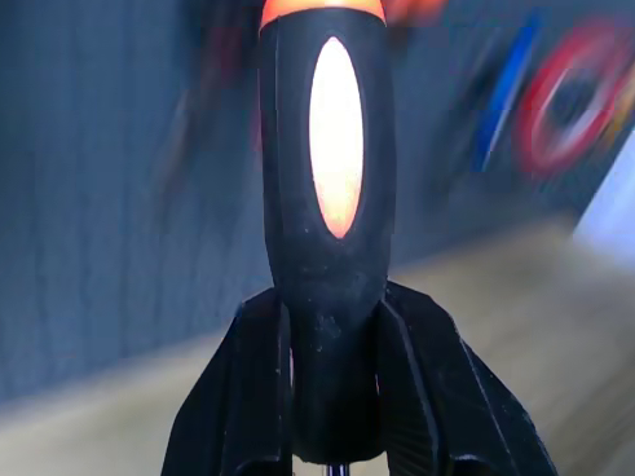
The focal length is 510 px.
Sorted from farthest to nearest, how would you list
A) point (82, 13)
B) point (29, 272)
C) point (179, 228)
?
1. point (179, 228)
2. point (29, 272)
3. point (82, 13)

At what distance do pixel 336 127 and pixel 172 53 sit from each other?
20.0cm

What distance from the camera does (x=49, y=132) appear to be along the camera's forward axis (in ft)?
0.778

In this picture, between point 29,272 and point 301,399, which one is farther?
point 29,272

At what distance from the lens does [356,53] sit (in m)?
0.086

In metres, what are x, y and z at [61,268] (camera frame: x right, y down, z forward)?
(-0.148, 0.017, 0.284)

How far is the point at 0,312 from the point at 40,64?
0.145 m

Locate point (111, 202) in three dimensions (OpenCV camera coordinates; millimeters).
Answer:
(-116, -20, 279)

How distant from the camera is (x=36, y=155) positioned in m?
0.239

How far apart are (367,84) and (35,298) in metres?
0.270

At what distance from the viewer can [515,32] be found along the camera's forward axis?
407 mm

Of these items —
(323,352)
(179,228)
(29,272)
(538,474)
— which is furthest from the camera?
(179,228)

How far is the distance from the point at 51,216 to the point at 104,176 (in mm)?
35

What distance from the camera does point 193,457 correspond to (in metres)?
0.061

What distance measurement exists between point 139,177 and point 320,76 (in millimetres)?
223

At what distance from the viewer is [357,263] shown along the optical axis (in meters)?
0.086

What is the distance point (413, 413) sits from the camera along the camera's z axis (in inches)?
2.69

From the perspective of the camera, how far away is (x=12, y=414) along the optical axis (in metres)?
0.290

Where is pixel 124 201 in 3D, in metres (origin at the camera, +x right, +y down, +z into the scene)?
(-0.110, -0.021, 0.284)

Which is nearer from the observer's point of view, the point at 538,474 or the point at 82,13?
the point at 538,474

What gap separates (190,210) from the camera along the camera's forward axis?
1.041ft

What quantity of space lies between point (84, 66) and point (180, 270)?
15.1 cm

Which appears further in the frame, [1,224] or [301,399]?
[1,224]
